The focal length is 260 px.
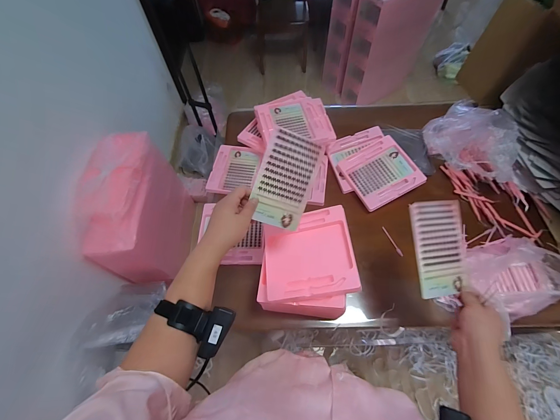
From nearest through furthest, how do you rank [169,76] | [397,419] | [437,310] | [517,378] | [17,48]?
[397,419]
[437,310]
[17,48]
[517,378]
[169,76]

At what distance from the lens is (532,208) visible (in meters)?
0.78

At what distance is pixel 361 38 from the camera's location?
182.4 centimetres

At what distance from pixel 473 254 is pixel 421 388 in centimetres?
102.3

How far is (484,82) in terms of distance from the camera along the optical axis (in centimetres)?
95.6

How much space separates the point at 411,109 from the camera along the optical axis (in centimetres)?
111.3

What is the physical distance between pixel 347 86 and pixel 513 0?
4.675ft

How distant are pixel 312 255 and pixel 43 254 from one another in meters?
0.89

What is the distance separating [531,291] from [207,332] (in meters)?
0.76

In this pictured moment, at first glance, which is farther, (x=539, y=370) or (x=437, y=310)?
(x=539, y=370)

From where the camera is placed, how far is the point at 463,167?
798 mm

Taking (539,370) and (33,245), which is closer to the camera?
(33,245)

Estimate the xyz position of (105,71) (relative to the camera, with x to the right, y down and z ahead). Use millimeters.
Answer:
(-947, -753, 1418)

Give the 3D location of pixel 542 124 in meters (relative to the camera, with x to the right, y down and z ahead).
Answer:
(0.825, -0.270, 0.824)

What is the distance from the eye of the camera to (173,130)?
2097 mm

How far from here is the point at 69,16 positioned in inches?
46.40

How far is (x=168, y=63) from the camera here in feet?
6.74

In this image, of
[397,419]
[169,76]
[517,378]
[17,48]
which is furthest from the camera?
[169,76]

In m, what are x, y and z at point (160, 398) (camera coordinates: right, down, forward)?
(-0.141, 0.222, 0.307)

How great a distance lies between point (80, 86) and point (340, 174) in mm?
1307

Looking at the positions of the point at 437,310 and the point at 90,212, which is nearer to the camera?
the point at 437,310

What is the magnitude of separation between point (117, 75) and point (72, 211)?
3.093ft

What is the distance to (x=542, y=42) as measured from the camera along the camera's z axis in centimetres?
80.4
